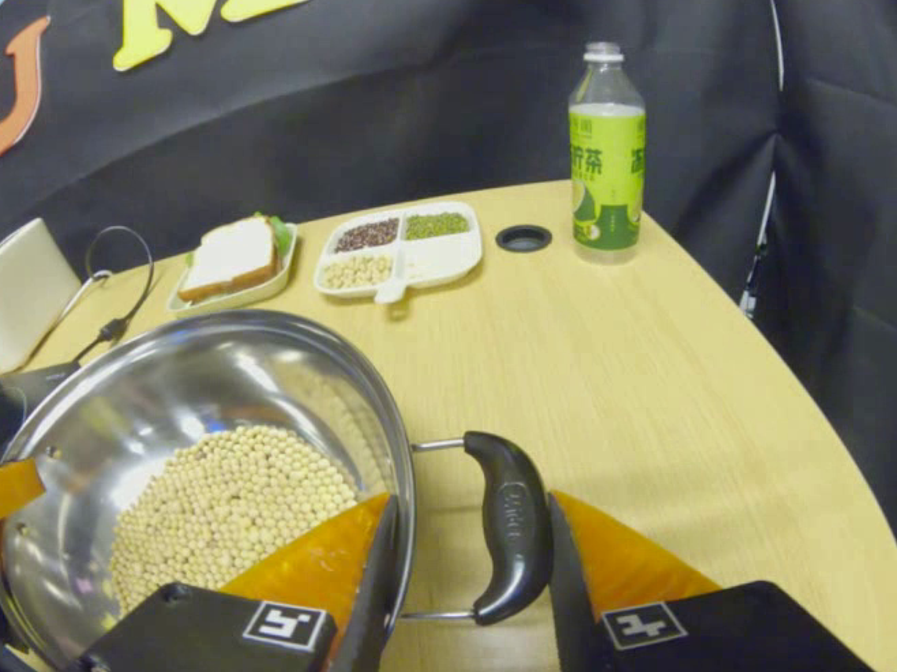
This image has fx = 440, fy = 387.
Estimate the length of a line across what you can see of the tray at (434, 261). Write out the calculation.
Physical span ≈ 16.9 cm
Edge pixels: (315, 269), (480, 239)
Span in the image = √((480 − 315)² + (269 − 239)²) = 168 px
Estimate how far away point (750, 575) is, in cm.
14.7
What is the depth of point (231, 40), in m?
0.46
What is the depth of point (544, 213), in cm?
46.9
